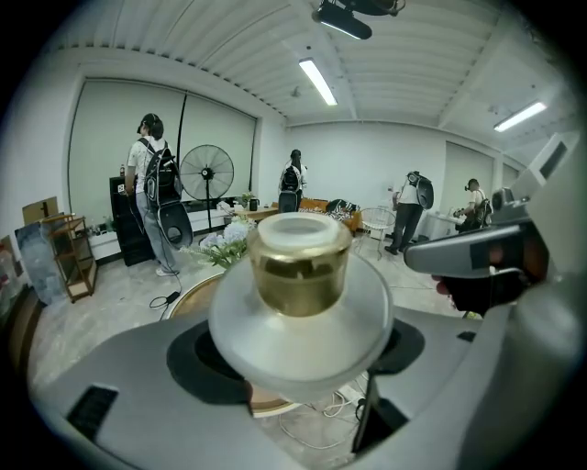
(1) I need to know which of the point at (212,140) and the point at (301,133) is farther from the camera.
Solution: point at (301,133)
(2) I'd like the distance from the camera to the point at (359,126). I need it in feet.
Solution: 8.5
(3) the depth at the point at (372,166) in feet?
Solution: 8.8
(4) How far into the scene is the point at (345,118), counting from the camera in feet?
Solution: 8.4
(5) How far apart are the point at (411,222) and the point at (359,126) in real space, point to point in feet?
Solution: 8.1
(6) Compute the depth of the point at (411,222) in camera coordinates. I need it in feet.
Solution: 6.1
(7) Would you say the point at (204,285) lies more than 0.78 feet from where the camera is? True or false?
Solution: true
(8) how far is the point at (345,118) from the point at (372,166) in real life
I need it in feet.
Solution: 4.3
